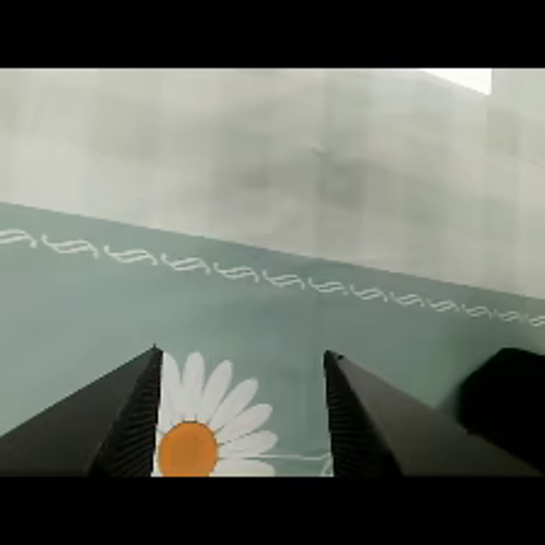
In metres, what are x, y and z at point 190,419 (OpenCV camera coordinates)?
(-0.038, 0.083, 0.352)

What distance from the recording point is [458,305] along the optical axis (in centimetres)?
45.6

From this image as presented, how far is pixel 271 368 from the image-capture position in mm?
380

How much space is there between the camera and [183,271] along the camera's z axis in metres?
0.363

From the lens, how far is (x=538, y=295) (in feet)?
1.623

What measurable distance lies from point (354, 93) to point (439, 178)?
9.6cm

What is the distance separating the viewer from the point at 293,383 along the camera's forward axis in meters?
0.386

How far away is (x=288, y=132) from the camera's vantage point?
16.02 inches

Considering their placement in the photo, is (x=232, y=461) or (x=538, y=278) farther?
(x=538, y=278)

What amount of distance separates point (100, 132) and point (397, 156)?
22.3cm

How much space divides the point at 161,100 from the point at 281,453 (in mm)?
237

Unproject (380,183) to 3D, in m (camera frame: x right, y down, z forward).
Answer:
(0.094, -0.073, 0.437)

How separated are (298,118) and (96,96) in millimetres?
140

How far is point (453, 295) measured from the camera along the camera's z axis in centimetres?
45.5

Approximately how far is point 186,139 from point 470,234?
9.58 inches

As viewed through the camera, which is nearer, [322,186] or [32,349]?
[32,349]

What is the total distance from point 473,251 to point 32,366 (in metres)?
0.339

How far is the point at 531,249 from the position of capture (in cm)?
49.7

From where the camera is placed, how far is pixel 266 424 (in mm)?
373

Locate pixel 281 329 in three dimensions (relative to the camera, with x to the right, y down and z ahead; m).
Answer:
(0.018, 0.032, 0.387)

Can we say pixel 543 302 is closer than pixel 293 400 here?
No
